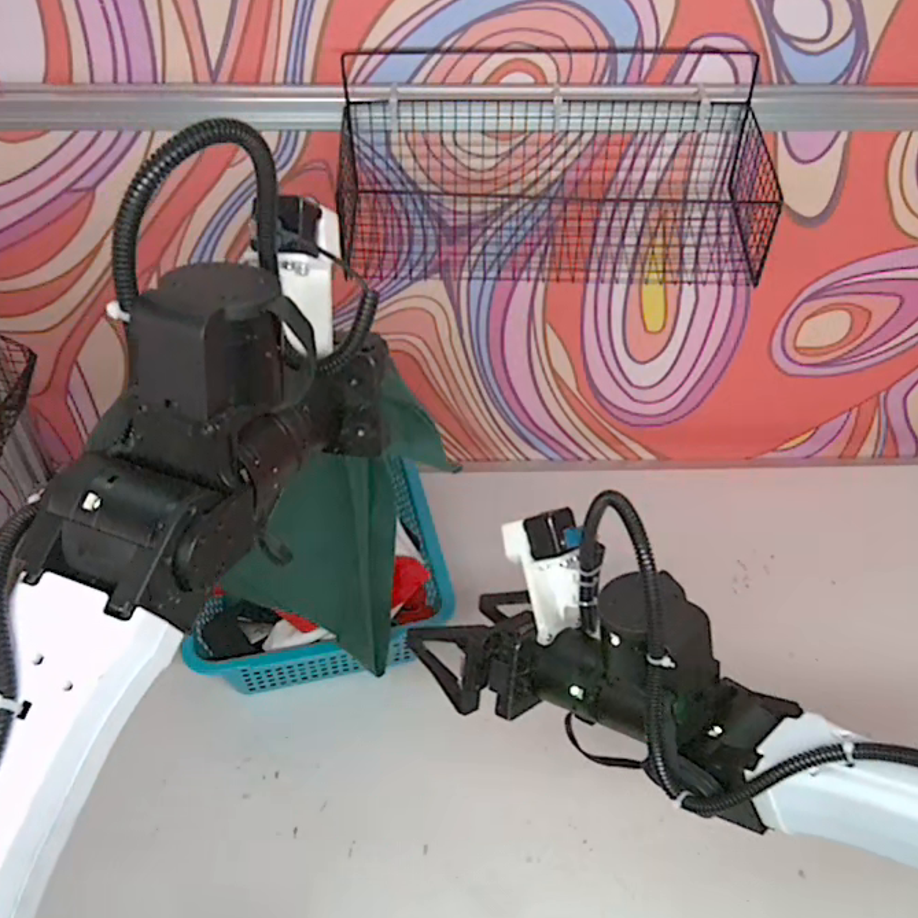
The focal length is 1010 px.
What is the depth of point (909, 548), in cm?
117.5
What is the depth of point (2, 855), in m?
0.409
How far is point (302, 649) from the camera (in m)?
0.954
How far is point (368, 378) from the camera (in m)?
0.573
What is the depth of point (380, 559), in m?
1.135
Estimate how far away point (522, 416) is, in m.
1.242
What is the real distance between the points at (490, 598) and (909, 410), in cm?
70.4
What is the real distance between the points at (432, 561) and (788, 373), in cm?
50.5
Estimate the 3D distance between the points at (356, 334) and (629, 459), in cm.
79.9
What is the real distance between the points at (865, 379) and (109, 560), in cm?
100.1
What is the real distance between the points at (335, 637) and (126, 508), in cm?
49.8
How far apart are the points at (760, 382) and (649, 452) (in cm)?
16.3
